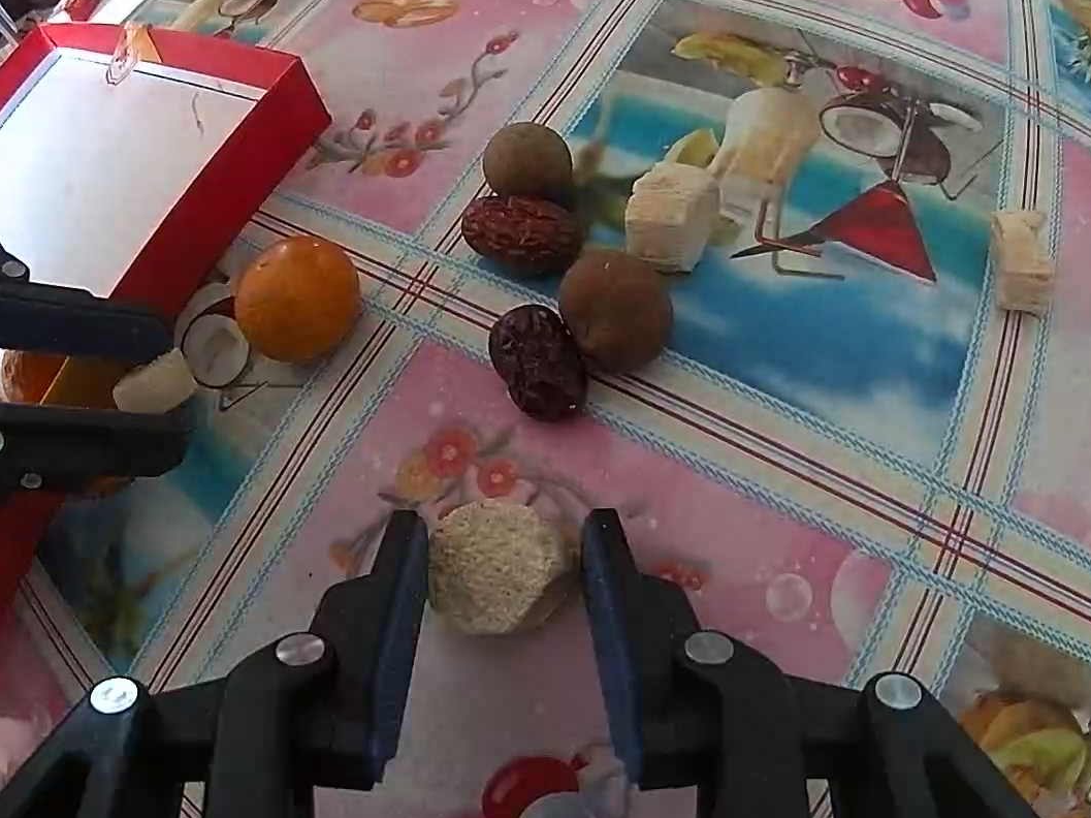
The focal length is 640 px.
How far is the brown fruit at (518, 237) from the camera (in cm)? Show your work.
Actual span ≈ 1.8 cm
Edges: (511, 269), (529, 197)
Apparent span = √((529 − 511)² + (269 − 197)²) = 74 px
Depth = focal length × actual span / apparent span = 640 × 1.8 / 74 = 15.6 cm
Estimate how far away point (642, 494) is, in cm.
12.8
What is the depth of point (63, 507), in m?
0.163
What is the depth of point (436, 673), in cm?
12.1
